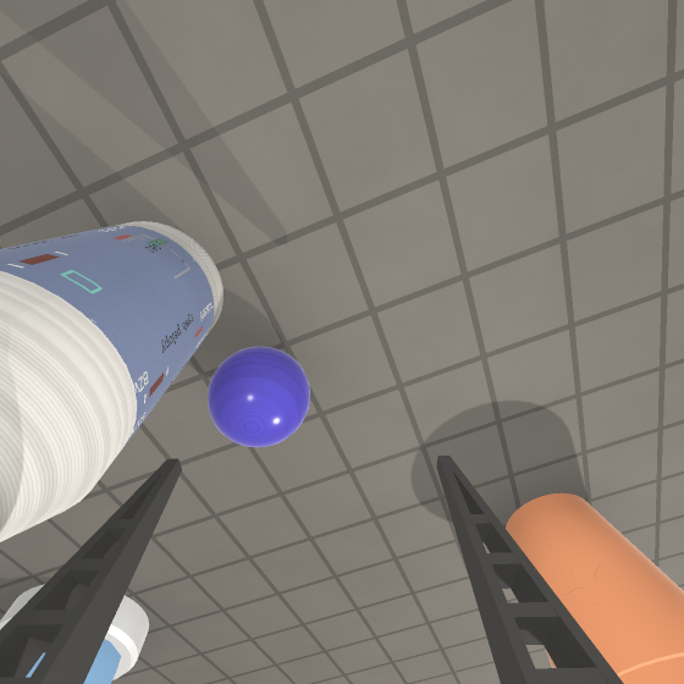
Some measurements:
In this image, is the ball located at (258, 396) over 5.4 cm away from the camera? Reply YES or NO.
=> YES
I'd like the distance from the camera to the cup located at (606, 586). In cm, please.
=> About 16.1 cm
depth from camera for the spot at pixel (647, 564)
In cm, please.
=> About 17.1 cm
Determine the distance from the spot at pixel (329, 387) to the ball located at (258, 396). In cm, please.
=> About 5.3 cm
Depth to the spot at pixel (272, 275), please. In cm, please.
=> About 14.8 cm
